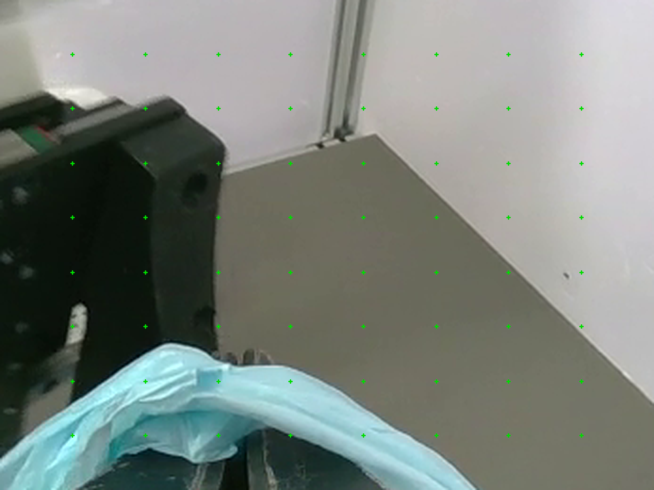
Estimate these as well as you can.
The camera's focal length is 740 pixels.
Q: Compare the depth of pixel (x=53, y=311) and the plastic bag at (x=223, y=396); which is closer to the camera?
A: The nearer one is the plastic bag at (x=223, y=396).
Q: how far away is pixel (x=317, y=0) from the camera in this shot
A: Around 779 millimeters.
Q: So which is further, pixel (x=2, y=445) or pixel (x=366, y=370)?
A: It's pixel (x=366, y=370).
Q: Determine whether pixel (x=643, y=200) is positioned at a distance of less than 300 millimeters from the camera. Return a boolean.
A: false
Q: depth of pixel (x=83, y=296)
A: Its depth is about 158 millimeters.
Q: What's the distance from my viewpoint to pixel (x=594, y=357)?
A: Somewhere near 648 millimeters.
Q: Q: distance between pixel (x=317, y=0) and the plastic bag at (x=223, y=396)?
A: About 726 millimeters.
